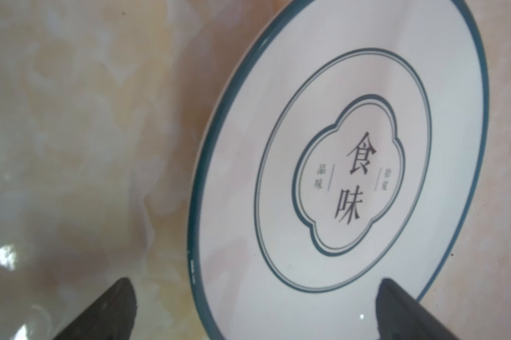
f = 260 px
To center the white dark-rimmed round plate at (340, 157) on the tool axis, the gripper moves 4.6 cm right and 1.8 cm up.
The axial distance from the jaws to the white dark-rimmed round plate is 6.0 cm.
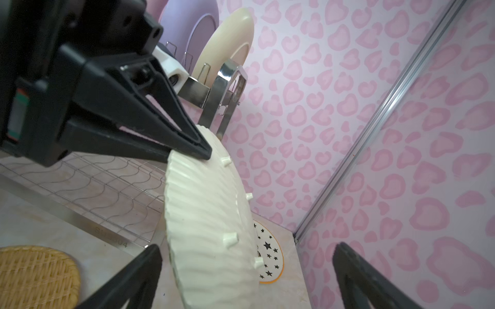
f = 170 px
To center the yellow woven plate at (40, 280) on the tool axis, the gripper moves 31.3 cm left and 18.8 cm down.
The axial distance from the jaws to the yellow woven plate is 9.0 cm.
